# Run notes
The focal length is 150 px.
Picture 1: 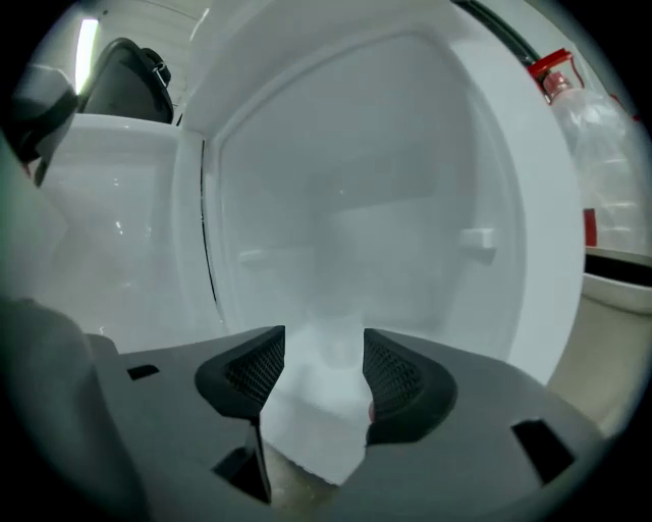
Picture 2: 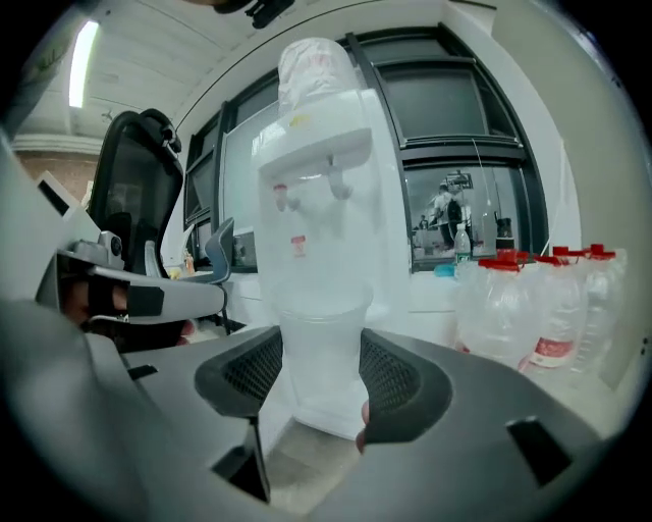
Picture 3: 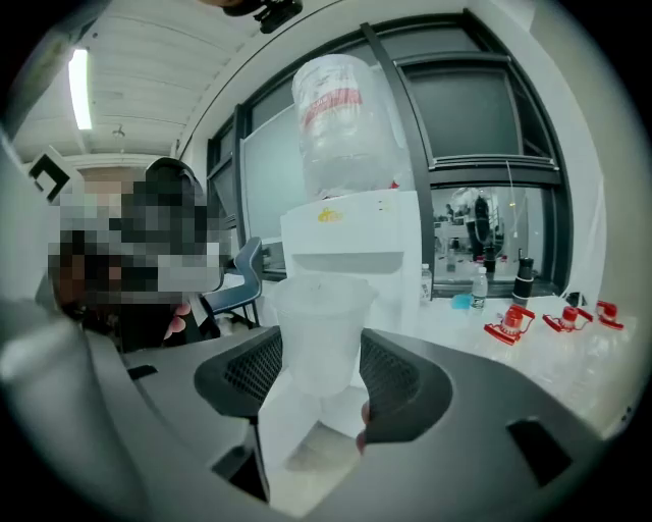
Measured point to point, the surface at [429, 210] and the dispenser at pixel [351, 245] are 65.2 centimetres apart.
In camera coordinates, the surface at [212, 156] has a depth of 192.7 centimetres.
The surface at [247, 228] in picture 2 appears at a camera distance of 132.1 centimetres.
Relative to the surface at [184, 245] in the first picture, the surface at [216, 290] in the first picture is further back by 2.6 centimetres.
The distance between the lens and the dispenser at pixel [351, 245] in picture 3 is 27.0 centimetres.
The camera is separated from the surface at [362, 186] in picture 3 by 33.8 centimetres.
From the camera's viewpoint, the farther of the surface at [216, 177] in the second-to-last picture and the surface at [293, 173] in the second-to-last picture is the surface at [216, 177] in the second-to-last picture.
